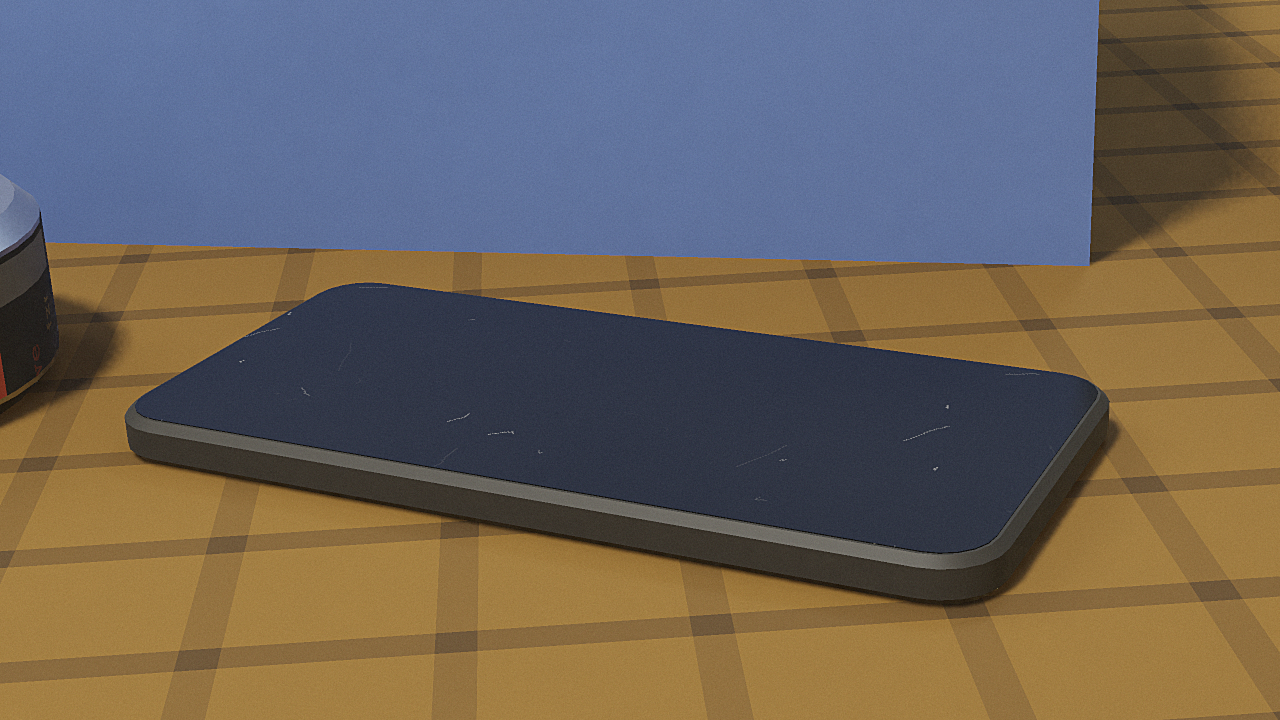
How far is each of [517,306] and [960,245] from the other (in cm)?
9.8

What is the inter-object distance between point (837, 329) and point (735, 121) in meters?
0.056

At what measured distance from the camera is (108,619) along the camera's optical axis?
1.053 ft

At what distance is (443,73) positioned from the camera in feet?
1.503

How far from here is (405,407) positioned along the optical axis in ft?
1.215

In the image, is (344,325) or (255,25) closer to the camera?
(344,325)

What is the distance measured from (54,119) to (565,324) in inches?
5.72

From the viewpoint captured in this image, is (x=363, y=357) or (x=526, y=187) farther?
(x=526, y=187)

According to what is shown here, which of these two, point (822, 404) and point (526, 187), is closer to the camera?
point (822, 404)

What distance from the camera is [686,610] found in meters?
0.316

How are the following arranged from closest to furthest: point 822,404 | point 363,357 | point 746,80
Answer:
point 822,404 < point 363,357 < point 746,80

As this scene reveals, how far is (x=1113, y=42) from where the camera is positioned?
2.048 ft

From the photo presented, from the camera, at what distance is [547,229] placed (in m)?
0.467

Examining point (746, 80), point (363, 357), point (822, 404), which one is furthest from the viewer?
point (746, 80)

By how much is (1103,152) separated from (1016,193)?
0.285 feet

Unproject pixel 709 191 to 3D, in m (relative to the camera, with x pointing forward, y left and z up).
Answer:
(0.457, -0.015, 0.036)

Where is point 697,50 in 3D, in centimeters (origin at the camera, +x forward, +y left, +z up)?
(44.6, -1.2, 6.4)

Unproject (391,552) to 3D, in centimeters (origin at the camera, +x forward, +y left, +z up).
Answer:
(33.8, 3.9, -3.0)

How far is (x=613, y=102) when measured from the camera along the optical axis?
1.488ft

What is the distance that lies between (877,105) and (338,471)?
0.493ft

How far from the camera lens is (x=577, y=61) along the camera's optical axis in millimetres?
452

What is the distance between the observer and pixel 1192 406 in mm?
378

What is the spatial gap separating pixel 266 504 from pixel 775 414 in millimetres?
85
